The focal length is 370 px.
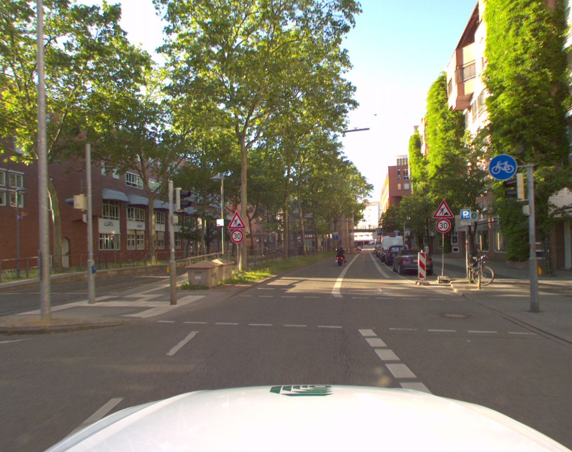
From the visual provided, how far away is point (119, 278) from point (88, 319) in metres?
14.5

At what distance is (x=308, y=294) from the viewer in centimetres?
1195

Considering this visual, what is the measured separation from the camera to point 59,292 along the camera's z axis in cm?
1420

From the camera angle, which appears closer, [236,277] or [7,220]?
[236,277]

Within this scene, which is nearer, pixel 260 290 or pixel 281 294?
pixel 281 294

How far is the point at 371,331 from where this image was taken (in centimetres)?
660

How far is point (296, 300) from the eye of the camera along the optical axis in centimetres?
1058

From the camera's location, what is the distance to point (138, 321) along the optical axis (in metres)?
7.87

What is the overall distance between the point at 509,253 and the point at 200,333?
71.1 feet

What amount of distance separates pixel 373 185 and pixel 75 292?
6802 centimetres

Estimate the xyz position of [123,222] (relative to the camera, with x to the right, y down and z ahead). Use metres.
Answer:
(-21.68, -0.37, 51.05)

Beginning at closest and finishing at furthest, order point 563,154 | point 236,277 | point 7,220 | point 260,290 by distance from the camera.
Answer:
1. point 260,290
2. point 236,277
3. point 563,154
4. point 7,220

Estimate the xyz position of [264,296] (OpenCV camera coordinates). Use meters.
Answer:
(-0.66, 2.18, 11.64)

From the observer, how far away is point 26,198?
3679 cm

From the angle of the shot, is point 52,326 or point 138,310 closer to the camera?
point 52,326

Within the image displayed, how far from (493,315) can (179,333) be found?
6.62m

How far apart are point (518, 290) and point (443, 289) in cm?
232

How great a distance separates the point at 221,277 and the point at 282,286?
2.43 metres

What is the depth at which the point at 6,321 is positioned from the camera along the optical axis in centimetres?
761

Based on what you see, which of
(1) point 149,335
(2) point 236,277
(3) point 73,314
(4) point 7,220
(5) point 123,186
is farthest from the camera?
(5) point 123,186

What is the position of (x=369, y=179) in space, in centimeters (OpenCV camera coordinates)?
(1505, -811, 6743)

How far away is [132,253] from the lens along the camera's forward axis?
172ft

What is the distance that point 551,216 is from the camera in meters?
16.2
